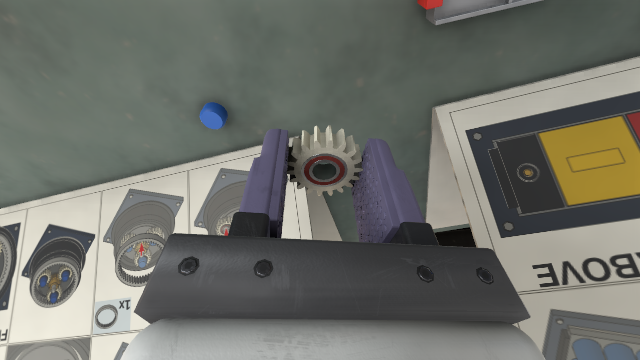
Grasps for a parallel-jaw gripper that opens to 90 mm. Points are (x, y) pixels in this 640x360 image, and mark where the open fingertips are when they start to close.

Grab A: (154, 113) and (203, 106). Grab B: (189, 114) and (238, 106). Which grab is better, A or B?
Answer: B

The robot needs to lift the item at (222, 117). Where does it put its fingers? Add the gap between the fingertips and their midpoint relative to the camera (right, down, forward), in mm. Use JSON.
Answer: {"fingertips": [[188, 99], [239, 126]], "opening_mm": 41, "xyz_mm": [-84, -53, 192]}

